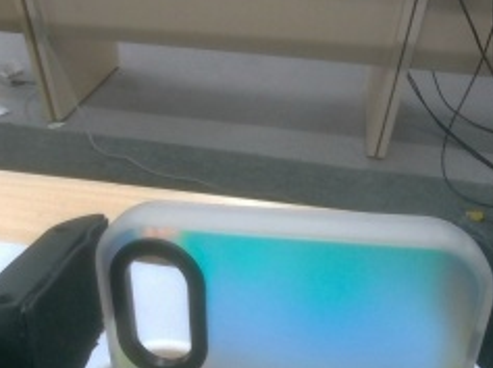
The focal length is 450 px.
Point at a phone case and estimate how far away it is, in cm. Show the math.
Position in the image: (342, 298)
Endpoints: (107, 331), (483, 331)
Span in the image = 483 − 107 = 376 px
True span ≈ 6.2 cm
Distance from the camera = focal length × true span / span in the image = 450 × 6.2 / 376 = 7.4 cm
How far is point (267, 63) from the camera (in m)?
2.223
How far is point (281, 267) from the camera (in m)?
0.070
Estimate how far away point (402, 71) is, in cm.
141.2
